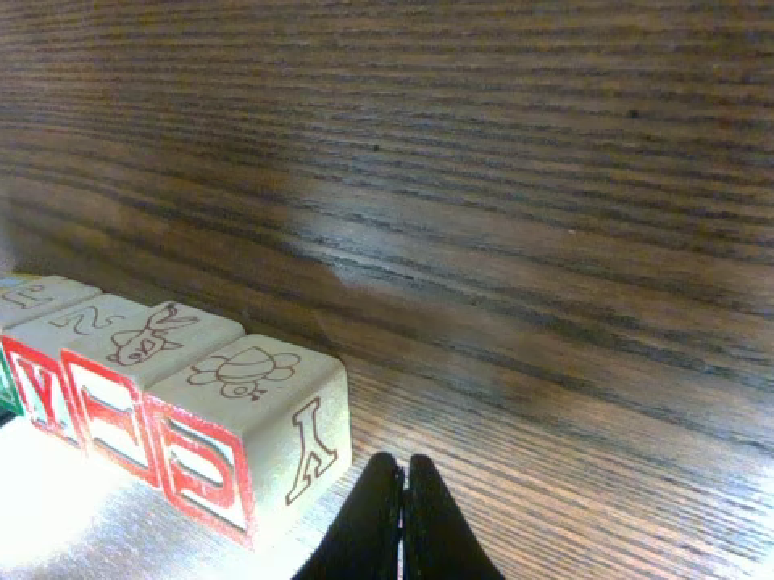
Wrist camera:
Query: If every pixel's x is replaced by image width minus x, does the red-lettered block at pixel <36, 339> then sit to the right or left of the butterfly block at pixel <247, 413>?
Result: right
Query: If a wiper moved rightward across the whole photo, which would it pass later, the butterfly block at pixel <247, 413> or the red-lettered block at pixel <36, 339>?
Result: the butterfly block
